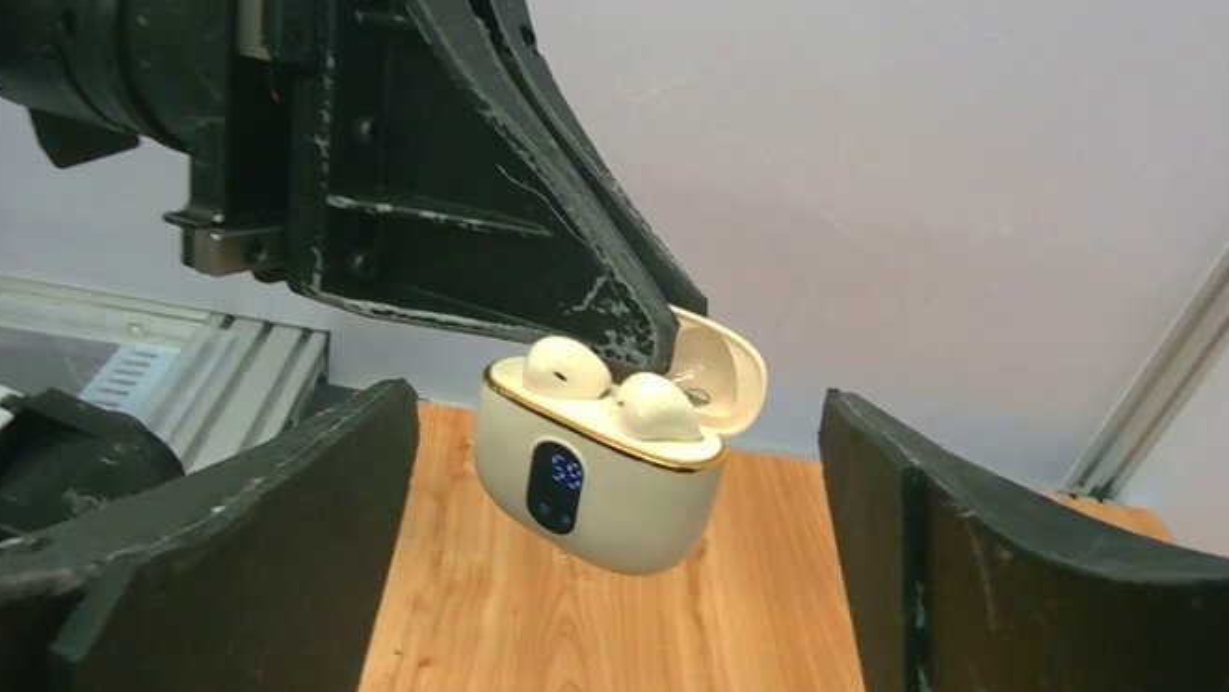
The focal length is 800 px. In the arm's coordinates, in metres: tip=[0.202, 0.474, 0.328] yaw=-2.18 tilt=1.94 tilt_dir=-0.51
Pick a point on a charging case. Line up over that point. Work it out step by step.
Charging case: at (608, 495)
Going straight down, the gripper lands at: (616, 404)
Gap right in the image ≈ 0.002 m
Gap up in the image ≈ -0.012 m
Image right, in the arm's axes = (cos(yaw), sin(yaw)) = (cos(-2.18), sin(-2.18)) = (-0.572, -0.820)
Image up, in the arm's axes = (-sin(yaw), cos(yaw)) = (0.820, -0.572)
Move = gap right × image right + gap up × image up = 0.002 × (-0.572, -0.820) + (-0.012) × (0.820, -0.572) = (-0.011, 0.005) m
Goal = tip + move = (0.202, 0.474) + (-0.011, 0.005) = (0.191, 0.479) m
Distance to move = √((-0.011)² + 0.005²) = 0.012 m
Already lined up (within 0.02 m)? 0.012 < 0.02, so yes
